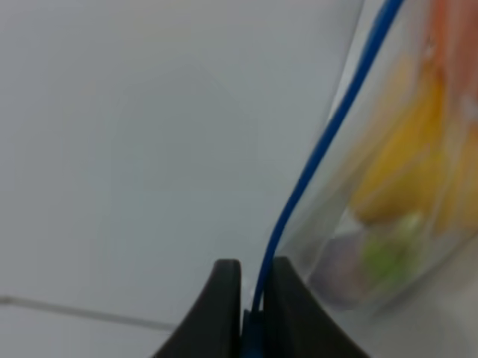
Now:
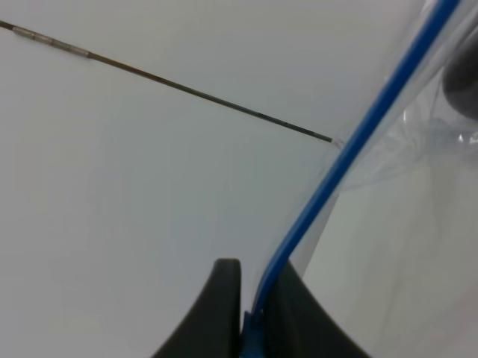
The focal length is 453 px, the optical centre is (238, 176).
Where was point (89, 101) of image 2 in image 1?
[16, 338]
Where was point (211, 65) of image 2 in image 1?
[127, 294]
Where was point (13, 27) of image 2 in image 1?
out of view
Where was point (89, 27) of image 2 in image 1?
[18, 274]
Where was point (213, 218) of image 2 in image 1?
out of view
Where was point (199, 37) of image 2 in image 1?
[115, 273]
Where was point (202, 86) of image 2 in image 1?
[118, 313]
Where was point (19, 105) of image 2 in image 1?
out of view
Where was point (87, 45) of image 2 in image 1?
[16, 290]
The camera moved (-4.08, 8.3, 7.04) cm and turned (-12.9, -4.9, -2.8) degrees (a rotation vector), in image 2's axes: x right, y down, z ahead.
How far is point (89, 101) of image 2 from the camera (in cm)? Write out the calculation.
In image 1: (16, 338)
Lens distortion: small
Corrected for the turn = (16, 338) rotated by (12.9, 4.9, 2.8) degrees = (67, 217)
Parallax in y = 217 - 101 = 116 px
Pixels from centre = 217 - 176 = 41 px
Depth = (focal length · move down - pixels from centre · move ahead) / parallax = (453 · 8.3 - 41 · 7.04) / 116 = (3759.9 - 288.64) / 116 = 3471.26 / 116 = 29.9 cm
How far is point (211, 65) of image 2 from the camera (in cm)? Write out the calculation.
In image 1: (127, 294)
Lens distortion: small
Corrected for the turn = (127, 294) rotated by (12.9, 4.9, 2.8) degrees = (167, 184)
Parallax in y = 184 - 65 = 119 px
Pixels from centre = 184 - 176 = 8 px
Depth = (focal length · move down - pixels from centre · move ahead) / parallax = (453 · 8.3 - 8 · 7.04) / 119 = (3759.9 - 56.32) / 119 = 3703.58 / 119 = 31.1 cm
